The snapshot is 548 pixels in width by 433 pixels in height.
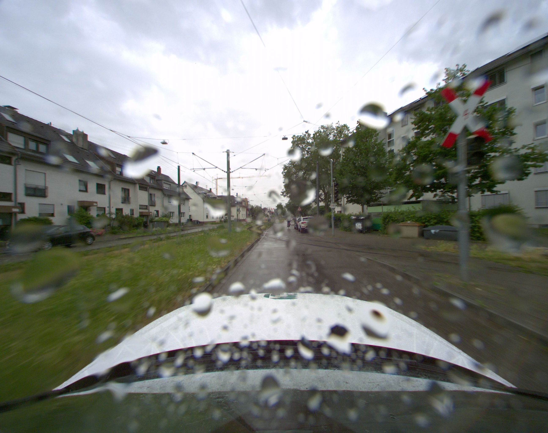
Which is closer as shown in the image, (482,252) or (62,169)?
(482,252)

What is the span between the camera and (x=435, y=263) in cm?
604

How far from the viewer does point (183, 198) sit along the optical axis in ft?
146

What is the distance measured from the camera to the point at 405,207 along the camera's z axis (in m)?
15.2

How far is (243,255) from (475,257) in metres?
8.04

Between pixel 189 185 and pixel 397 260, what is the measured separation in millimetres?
56718

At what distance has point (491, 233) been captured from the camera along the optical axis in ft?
32.4

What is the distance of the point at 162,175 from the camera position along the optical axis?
44204 mm

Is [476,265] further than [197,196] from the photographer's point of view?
No

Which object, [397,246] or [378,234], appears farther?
[378,234]

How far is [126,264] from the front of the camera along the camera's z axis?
17.6 feet

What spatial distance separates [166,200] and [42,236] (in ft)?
91.2

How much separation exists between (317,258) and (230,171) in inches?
492

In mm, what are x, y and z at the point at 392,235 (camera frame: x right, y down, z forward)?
(7361, 1301, 13151)

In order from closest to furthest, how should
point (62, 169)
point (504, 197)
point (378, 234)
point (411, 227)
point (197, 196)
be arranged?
point (411, 227)
point (378, 234)
point (504, 197)
point (62, 169)
point (197, 196)

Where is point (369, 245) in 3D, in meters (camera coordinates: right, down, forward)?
(4.48, 1.46, 10.05)

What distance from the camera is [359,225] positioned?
52.4 ft

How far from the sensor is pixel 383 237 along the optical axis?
12.7m

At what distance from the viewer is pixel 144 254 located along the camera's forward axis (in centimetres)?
746

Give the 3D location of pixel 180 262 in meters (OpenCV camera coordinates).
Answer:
(-2.54, 1.23, 5.36)

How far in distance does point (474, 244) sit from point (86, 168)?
109 feet

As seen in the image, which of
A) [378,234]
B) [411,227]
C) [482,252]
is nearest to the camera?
[482,252]

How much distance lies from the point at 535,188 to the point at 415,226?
43.4ft
